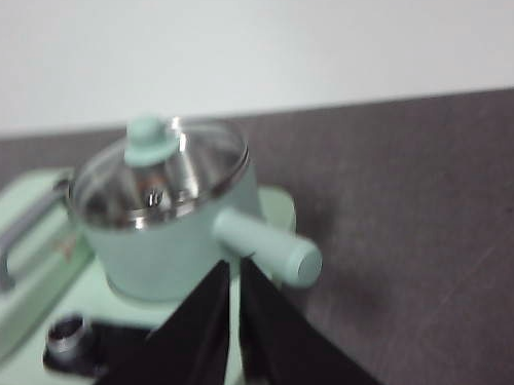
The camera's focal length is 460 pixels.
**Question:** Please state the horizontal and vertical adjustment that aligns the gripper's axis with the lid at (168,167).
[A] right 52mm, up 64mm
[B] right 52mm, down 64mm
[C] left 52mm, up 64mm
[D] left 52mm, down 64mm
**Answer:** [D] left 52mm, down 64mm

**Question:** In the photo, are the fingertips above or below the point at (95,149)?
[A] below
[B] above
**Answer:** [A] below

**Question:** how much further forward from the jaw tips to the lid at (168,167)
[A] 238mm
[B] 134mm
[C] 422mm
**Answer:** [A] 238mm

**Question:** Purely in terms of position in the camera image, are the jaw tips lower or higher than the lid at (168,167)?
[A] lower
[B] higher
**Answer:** [A] lower

